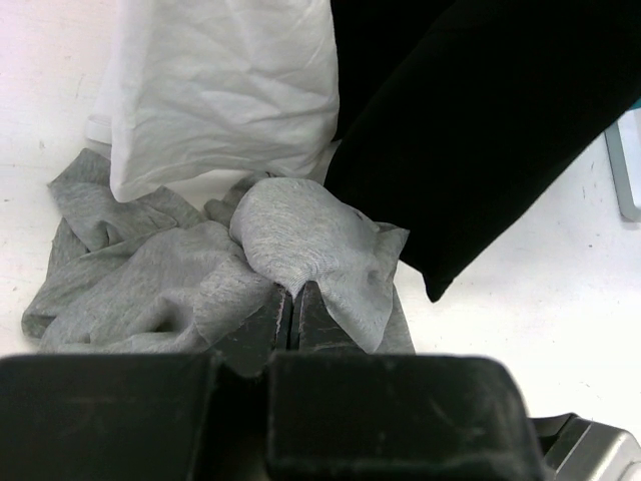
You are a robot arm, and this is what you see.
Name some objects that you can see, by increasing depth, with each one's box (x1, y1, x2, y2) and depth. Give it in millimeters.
1. black cloth: [326, 0, 641, 301], 196 mm
2. white cloth: [86, 0, 339, 201], 213 mm

